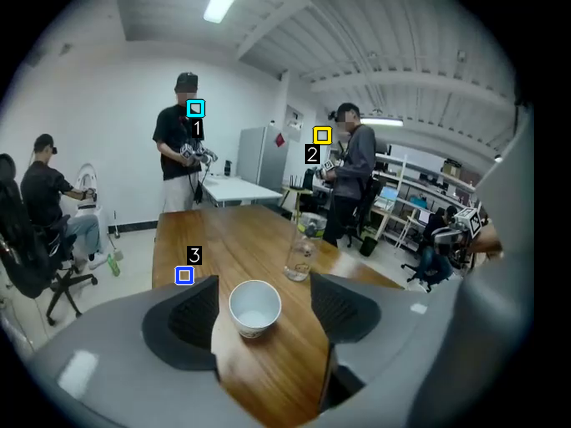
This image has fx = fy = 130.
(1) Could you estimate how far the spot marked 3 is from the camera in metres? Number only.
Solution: 0.25
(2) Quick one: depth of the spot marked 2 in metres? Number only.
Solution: 2.67
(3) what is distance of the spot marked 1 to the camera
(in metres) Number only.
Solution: 1.23
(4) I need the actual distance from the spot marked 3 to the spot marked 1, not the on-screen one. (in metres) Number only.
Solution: 1.91
